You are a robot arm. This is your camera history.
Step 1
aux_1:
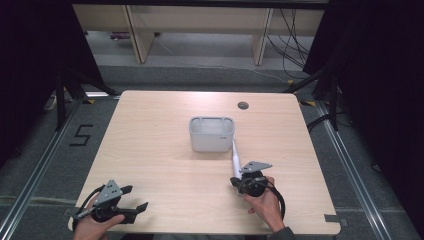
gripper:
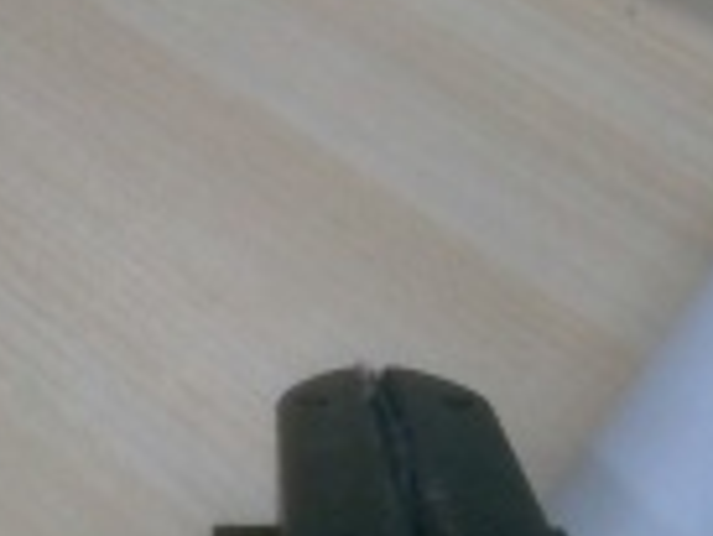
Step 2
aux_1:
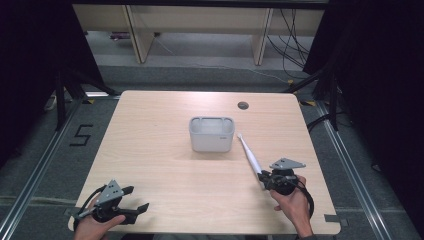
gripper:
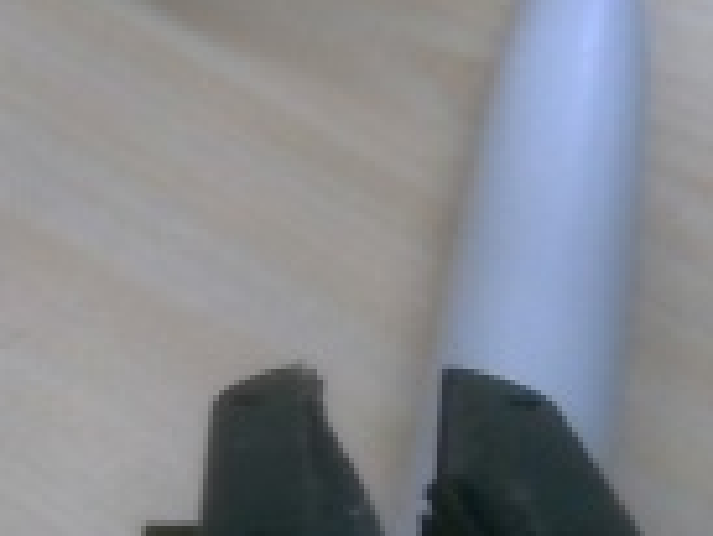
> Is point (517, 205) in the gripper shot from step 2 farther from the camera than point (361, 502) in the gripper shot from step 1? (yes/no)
Yes.
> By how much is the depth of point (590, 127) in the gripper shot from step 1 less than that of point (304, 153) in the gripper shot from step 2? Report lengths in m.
0.033 m.
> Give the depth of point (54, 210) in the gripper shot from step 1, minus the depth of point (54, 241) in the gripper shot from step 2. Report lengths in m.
-0.024 m.
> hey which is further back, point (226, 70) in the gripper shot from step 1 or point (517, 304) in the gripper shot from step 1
Point (226, 70) in the gripper shot from step 1.
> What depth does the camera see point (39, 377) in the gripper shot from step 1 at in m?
0.143 m.
